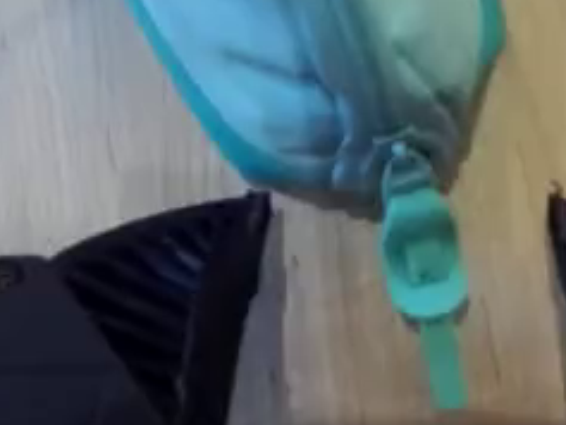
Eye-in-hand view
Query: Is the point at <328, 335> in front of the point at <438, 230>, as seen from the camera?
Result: nope
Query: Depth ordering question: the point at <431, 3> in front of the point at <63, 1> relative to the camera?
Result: yep
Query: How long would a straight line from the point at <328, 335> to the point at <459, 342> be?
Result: 3.2 cm
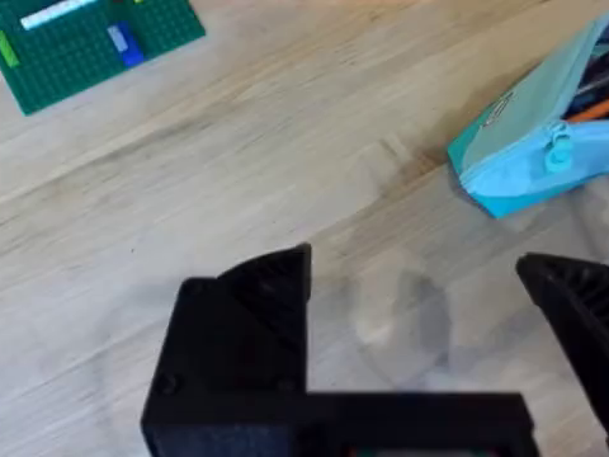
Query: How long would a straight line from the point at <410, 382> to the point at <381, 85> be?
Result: 25.2 cm
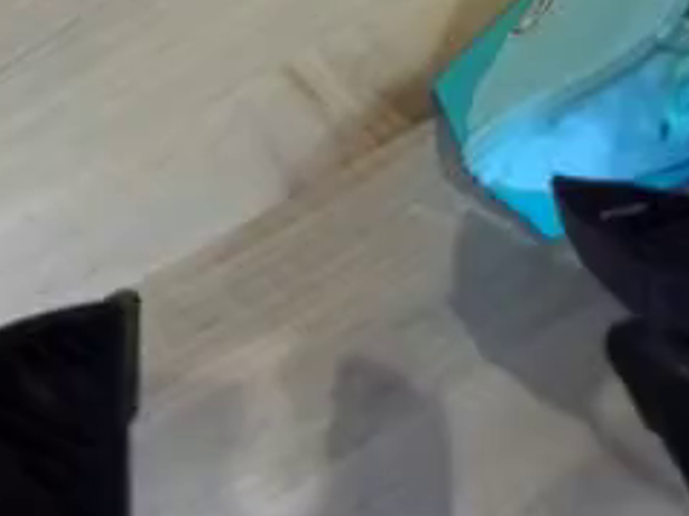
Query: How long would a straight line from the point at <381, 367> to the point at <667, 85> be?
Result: 13.3 cm
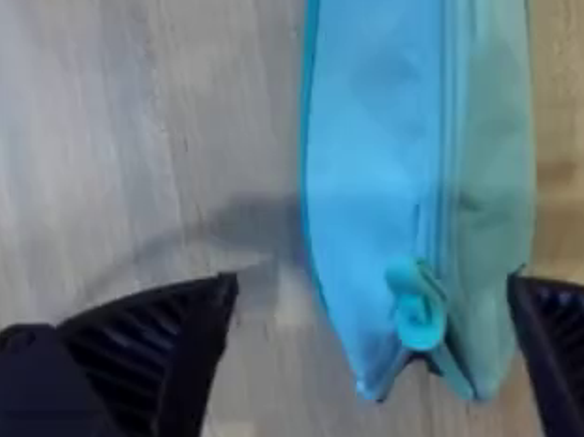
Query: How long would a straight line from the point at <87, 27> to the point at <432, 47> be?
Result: 16.6 cm
